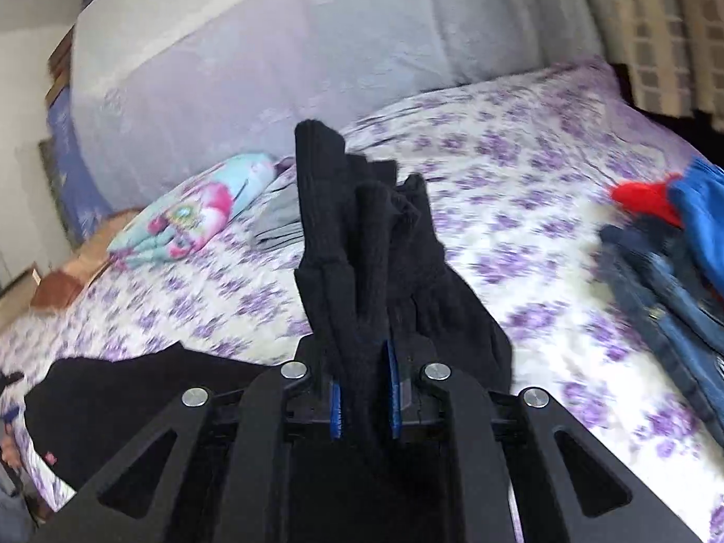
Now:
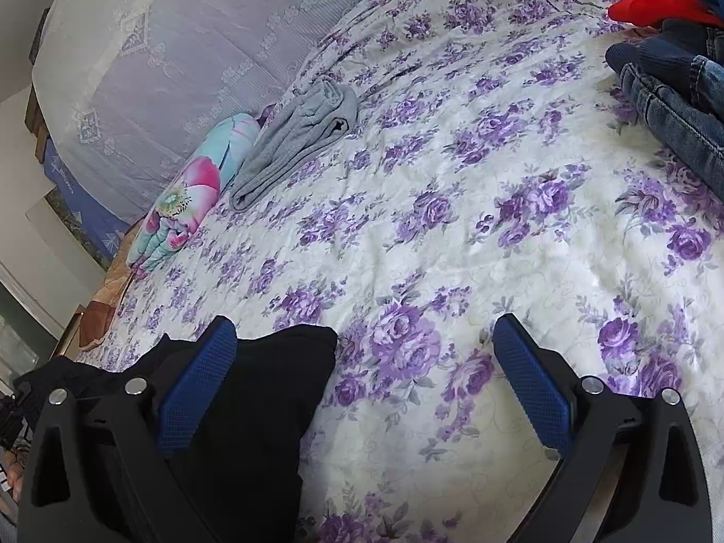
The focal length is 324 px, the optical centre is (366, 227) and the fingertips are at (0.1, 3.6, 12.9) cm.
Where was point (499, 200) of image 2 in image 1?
[509, 313]
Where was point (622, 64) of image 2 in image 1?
[606, 241]
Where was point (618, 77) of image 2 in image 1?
[601, 247]
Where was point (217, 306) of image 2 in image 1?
[246, 333]
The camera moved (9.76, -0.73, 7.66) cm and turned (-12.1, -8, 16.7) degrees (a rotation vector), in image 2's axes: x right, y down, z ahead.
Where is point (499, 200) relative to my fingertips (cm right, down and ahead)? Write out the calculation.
In image 1: (509, 313)
Lens distortion: too large to triangulate
Depth by eye ≈ 16.8 cm
Right of the camera ≈ 7.4 cm
Down from the camera ≈ -1.5 cm
Offset = (right, down, depth) − fingertips = (7.4, -1.5, 16.8) − (0.1, 3.6, 12.9) = (7.3, -5.1, 3.9) cm
Between the fingers? no
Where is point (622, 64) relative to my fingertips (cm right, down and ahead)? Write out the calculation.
In image 1: (606, 241)
Lens distortion: noticeable, but triangulation still works here
Without the rotation = (606, 241) rotated by (12.1, 8, -16.7) degrees = (678, 81)
Disparity in x = 678 − 622 = 56 px
Pixels from centre = 678 − 366 = 312 px
Depth = (focal length × move right − pixels from centre × move ahead) ÷ disparity = (324 × 9.76 − 312 × 7.66) ÷ 56 = (3162.24 − 2389.92) ÷ 56 = 772.32 ÷ 56 = 13.8 cm
Right of the camera ≈ 16.4 cm
Down from the camera ≈ -10.5 cm
Offset = (right, down, depth) − fingertips = (16.4, -10.5, 13.8) − (0.1, 3.6, 12.9) = (16.3, -14.1, 0.9) cm
Between the fingers? no
